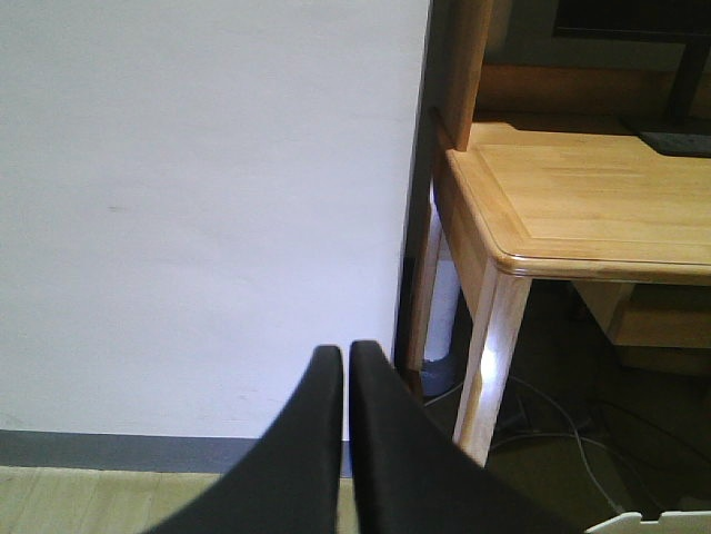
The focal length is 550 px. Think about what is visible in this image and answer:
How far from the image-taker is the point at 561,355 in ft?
5.07

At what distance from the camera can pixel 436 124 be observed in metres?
0.92

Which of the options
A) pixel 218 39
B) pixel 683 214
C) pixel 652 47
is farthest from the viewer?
pixel 652 47

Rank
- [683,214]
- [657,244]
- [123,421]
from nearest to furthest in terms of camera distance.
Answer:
[657,244]
[683,214]
[123,421]

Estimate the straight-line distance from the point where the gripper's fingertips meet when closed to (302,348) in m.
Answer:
0.89

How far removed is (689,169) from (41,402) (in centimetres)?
116.7

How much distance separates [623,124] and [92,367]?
3.392ft

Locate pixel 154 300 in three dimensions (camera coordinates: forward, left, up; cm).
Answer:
(94.0, 32.1, -9.6)

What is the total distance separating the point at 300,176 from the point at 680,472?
1094 millimetres

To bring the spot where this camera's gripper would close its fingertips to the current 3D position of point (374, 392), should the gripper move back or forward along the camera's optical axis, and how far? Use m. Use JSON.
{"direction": "back", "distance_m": 0.026}

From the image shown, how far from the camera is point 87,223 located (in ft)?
2.84

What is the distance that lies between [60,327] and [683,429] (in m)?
1.40

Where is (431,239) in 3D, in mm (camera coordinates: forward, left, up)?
(1084, -173, 9)

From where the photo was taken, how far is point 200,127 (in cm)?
79.0

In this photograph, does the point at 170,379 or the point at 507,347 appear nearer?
the point at 507,347

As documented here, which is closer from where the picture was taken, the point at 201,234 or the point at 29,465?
the point at 201,234

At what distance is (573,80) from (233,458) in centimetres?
96.7

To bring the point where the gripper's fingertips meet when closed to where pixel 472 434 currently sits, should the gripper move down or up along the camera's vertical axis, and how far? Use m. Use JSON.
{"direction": "down", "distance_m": 0.219}

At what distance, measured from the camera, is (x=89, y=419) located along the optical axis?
1.08 meters

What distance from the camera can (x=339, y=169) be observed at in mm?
823

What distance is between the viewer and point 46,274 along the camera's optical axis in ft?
2.99

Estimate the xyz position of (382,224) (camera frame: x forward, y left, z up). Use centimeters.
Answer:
(86.9, -6.2, 3.2)

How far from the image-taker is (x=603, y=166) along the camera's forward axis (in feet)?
2.56

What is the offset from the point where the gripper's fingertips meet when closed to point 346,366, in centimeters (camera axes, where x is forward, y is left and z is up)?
(57.5, -0.3, -12.4)

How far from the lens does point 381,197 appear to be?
33.26 inches

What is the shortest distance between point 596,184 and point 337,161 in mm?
354
